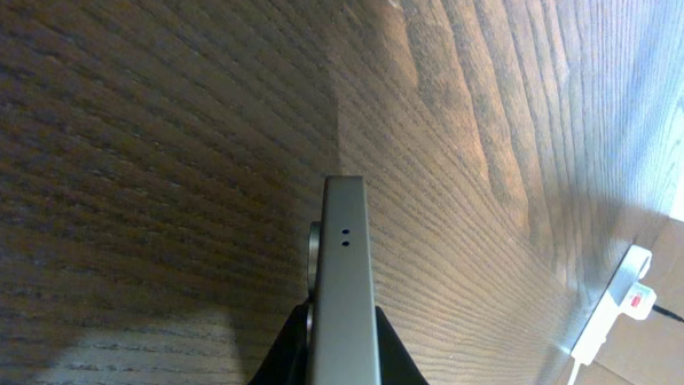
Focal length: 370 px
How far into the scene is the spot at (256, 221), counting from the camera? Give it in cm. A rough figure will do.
9 centimetres

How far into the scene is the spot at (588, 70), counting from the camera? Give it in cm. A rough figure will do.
19 centimetres

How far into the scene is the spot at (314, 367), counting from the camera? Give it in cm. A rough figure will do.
6 centimetres

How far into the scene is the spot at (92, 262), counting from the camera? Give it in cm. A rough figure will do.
7 centimetres

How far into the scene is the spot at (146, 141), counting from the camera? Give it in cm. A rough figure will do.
6 centimetres

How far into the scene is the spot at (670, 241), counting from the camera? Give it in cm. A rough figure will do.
89 centimetres

